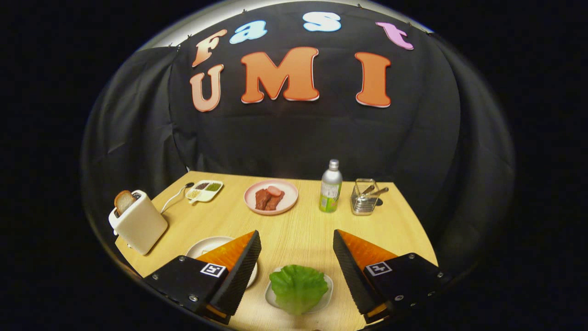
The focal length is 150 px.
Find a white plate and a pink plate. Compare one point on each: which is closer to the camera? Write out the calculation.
White plate: pixel (209, 242), depth ≈ 31.7 cm
Pink plate: pixel (291, 192), depth ≈ 58.5 cm
Comparison: 31.7 < 58.5
Closer: white plate
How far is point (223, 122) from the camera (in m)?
0.72
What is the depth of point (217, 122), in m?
0.73
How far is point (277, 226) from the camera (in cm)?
42.4
